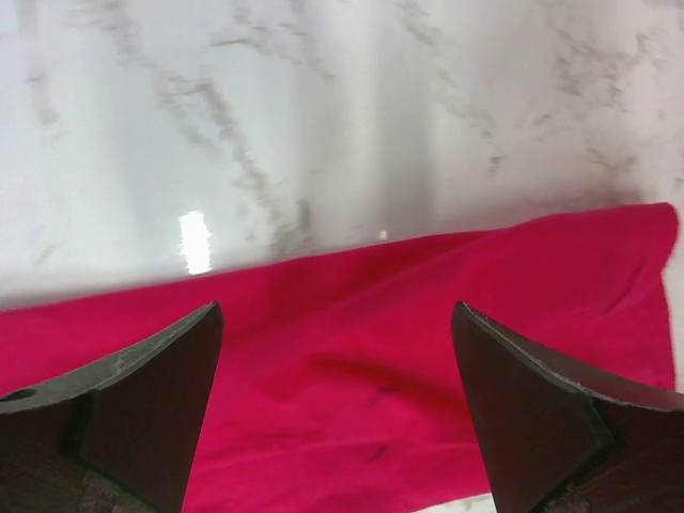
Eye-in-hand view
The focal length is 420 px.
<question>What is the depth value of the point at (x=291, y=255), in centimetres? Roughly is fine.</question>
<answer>20 centimetres</answer>
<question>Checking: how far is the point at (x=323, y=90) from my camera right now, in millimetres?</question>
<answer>183 millimetres</answer>
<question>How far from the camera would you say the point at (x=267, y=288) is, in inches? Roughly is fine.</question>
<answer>8 inches</answer>
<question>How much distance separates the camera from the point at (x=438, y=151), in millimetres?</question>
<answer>190 millimetres</answer>
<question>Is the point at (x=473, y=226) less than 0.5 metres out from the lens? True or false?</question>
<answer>true</answer>
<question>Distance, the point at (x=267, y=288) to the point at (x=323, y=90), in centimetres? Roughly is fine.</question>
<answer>9 centimetres</answer>
